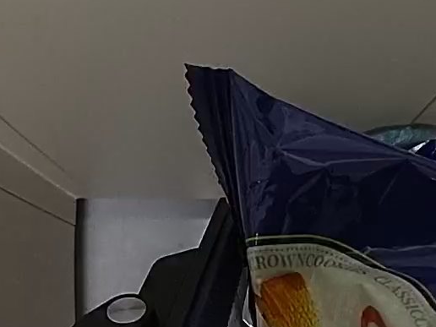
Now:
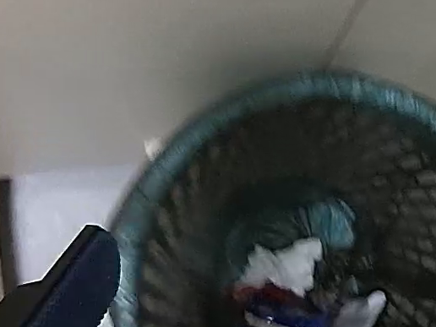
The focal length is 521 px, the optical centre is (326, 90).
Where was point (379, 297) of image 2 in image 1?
hidden
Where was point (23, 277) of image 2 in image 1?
[90, 293]
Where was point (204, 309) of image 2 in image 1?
hidden
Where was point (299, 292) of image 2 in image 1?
hidden
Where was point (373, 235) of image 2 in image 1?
hidden
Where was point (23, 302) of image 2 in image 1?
on the gripper
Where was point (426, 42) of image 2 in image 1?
out of view
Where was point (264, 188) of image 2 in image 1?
hidden
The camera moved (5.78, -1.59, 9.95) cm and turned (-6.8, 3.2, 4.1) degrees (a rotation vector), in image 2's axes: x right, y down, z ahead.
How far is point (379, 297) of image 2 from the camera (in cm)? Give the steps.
Same point in image 1: hidden, so can't triangulate
Depth by eye ≈ 49.9 cm
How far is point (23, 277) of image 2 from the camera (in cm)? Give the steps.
Same point in image 1: (90, 293)
Lens distortion: too large to triangulate
Depth by eye ≈ 67.8 cm
